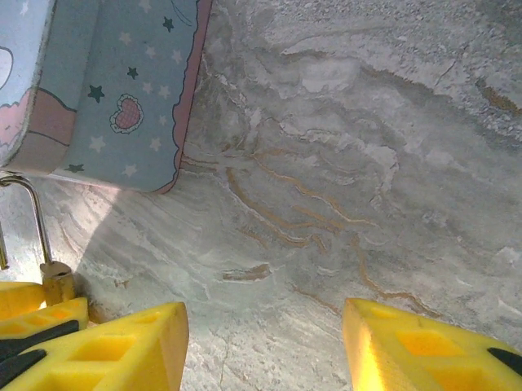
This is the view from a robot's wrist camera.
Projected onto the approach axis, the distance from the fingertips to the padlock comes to 7 centimeters.
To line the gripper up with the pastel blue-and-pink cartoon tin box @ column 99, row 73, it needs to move 6 centimeters to the left.
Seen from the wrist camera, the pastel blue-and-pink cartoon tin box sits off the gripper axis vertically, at 6 centimeters up.
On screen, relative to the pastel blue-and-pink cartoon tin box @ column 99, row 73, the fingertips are lower.
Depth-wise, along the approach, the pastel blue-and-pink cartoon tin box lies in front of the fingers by 6 centimeters.
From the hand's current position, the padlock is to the left.
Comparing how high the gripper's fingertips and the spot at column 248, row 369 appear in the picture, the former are higher.
